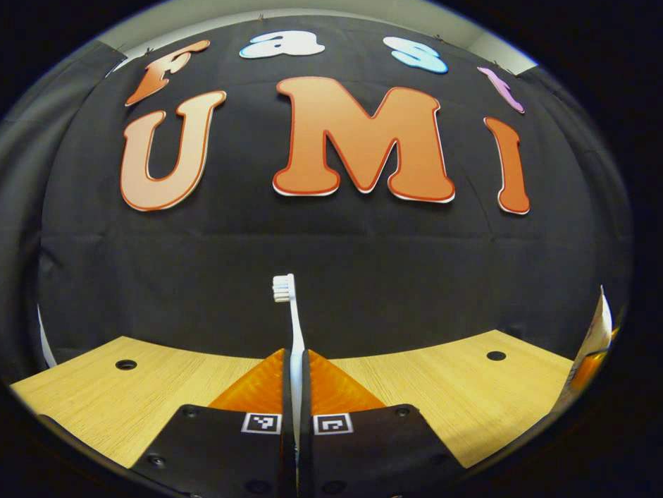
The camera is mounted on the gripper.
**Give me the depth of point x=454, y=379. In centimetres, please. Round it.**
35 centimetres

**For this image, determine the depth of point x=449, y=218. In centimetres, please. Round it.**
45 centimetres

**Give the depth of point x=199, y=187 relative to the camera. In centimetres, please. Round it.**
37 centimetres

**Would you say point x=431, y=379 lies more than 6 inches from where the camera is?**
yes

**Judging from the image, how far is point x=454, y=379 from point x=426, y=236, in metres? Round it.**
0.36 metres

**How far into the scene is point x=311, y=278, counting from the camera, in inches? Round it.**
17 inches

